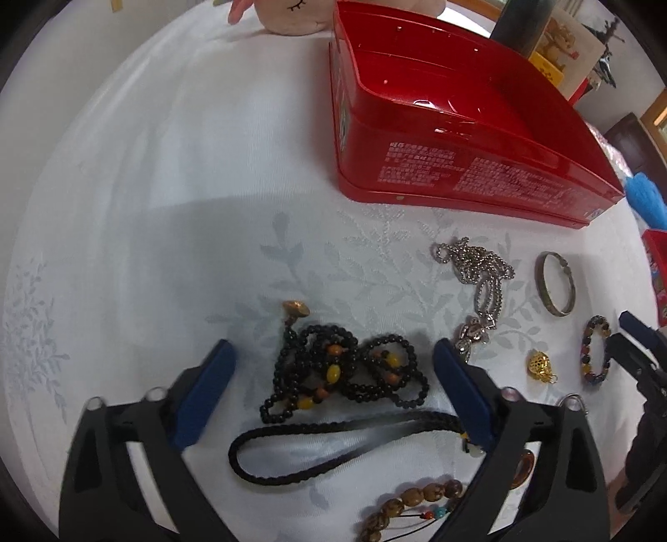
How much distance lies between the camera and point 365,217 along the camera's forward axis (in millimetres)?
138

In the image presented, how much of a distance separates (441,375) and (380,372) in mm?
28

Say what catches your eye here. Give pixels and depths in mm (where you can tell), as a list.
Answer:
- tangled black bead necklace [342, 375]
- open red box [458, 166]: 108 mm
- gold charm [541, 366]: 114 mm
- multicoloured bead bracelet [596, 355]
- plain metal bangle [557, 287]
- pink plush toy [291, 16]

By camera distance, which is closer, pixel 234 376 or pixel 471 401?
pixel 471 401

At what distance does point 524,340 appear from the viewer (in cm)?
12.4

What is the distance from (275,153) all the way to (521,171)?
0.148 metres

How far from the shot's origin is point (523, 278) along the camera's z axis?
0.449ft

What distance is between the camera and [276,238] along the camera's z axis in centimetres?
13.0

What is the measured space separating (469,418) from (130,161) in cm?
26.3

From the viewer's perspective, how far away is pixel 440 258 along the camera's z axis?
0.134 meters

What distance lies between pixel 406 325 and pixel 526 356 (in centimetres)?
8.9

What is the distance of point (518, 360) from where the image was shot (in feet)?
0.393

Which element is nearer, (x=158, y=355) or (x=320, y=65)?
(x=158, y=355)

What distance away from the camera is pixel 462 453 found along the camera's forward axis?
10.1 cm

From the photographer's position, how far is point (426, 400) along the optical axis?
0.110m

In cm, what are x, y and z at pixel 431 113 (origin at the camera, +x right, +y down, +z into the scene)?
(3.7, -6.1, 7.9)

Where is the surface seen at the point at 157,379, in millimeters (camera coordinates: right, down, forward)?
(-92, 55, 102)

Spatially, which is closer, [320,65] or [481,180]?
[481,180]
